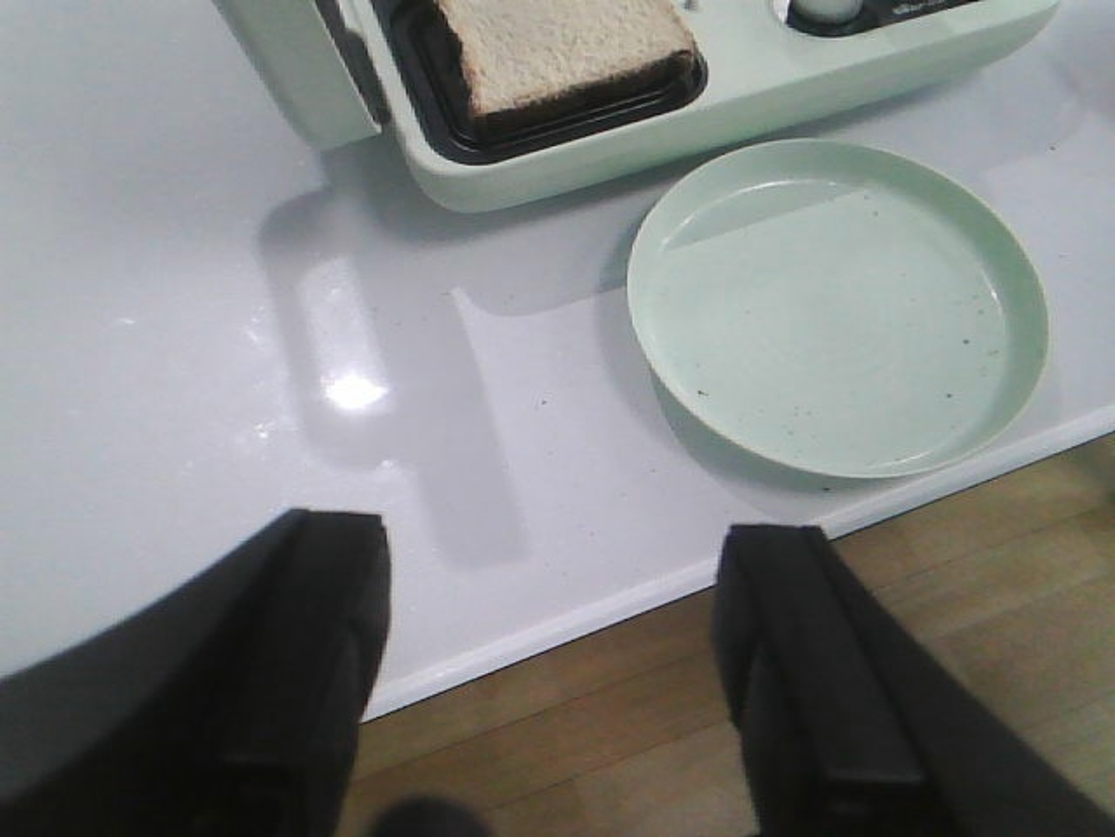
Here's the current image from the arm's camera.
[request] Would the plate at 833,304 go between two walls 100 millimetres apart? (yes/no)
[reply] No
